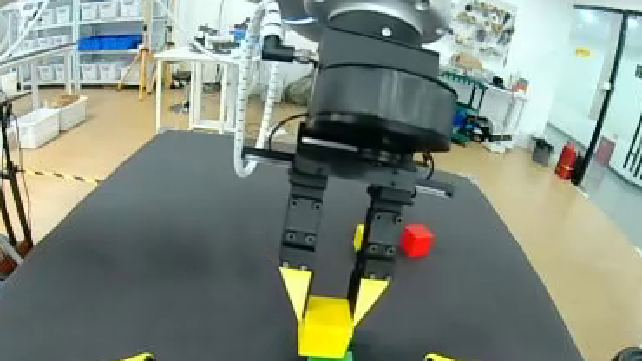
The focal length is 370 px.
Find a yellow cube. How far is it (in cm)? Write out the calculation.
Pixel: (328, 318)
Endpoints: (324, 356), (328, 297)
Apparent size = √((328 - 324)² + (356 - 297)²) = 59 px
Actual size ≈ 4.0 cm
Depth = focal length · actual size / apparent size = 370 · 4.0 / 59 = 25.1 cm
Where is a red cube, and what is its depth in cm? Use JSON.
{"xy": [417, 240], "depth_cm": 45.5}
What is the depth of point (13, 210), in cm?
158.3
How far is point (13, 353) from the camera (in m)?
0.242
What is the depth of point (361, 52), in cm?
16.4
